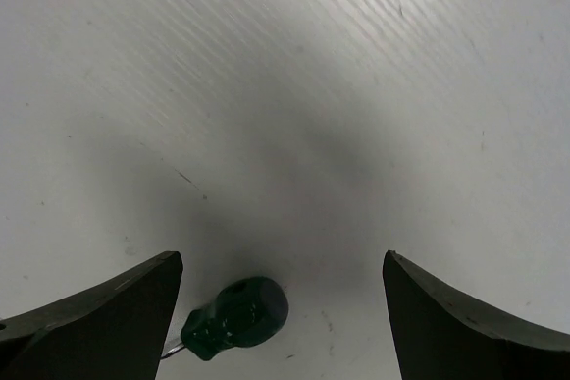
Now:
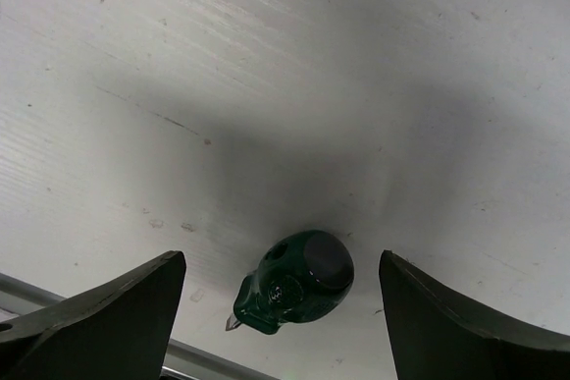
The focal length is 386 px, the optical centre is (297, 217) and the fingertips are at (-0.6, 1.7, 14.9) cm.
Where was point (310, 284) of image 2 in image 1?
[261, 312]
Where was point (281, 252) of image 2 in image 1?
[241, 288]
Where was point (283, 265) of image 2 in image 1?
[241, 297]
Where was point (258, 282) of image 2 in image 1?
[215, 309]
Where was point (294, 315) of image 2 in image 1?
[239, 339]
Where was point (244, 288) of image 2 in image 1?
[195, 316]
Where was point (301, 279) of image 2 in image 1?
[255, 308]
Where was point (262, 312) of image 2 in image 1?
[210, 336]
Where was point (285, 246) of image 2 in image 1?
[244, 284]
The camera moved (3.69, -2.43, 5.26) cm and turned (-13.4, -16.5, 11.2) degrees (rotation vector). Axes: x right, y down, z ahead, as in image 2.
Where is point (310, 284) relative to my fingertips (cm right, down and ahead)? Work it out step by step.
Same point in image 1: (261, 312)
Lens distortion: small
With the camera's turn undone = (261, 312) rotated by (13.4, 16.5, -11.2) degrees = (383, 215)
Disparity in x = 383 − 310 = 73 px
Pixels from centre = 383 − 297 = 86 px
Depth = (focal length × move right − pixels from centre × move ahead) ÷ disparity = (386 × 3.69 − 86 × 5.26) ÷ 73 = (1424.34 − 452.36) ÷ 73 = 971.98 ÷ 73 = 13.3 cm
Right of the camera = (x − centre x) × depth ÷ focal length = (310 − 297) × 13.3 ÷ 386 = 0.4 cm
Down from the camera = (y − centre y) × depth ÷ focal length = (284 − 217) × 13.3 ÷ 386 = 2.3 cm
Offset = (right, down, depth) − fingertips = (0.4, 2.3, 13.3) − (-0.6, 1.7, 14.9) = (1.0, 0.6, -1.6) cm
Between the fingers? yes
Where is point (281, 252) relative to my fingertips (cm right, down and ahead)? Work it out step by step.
Same point in image 1: (241, 288)
Lens distortion: small
With the camera's turn undone = (241, 288) rotated by (13.4, 16.5, -11.2) degrees = (359, 195)
Disparity in x = 359 − 281 = 78 px
Pixels from centre = 359 − 297 = 62 px
Depth = (focal length × move right − pixels from centre × move ahead) ÷ disparity = (386 × 3.69 − 62 × 5.26) ÷ 78 = (1424.34 − 326.12) ÷ 78 = 1098.22 ÷ 78 = 14.1 cm
Right of the camera = (x − centre x) × depth ÷ focal length = (281 − 297) × 14.1 ÷ 386 = -0.6 cm
Down from the camera = (y − centre y) × depth ÷ focal length = (252 − 217) × 14.1 ÷ 386 = 1.3 cm
Offset = (right, down, depth) − fingertips = (-0.6, 1.3, 14.1) − (-0.6, 1.7, 14.9) = (0.0, -0.4, -0.8) cm
Between the fingers? yes
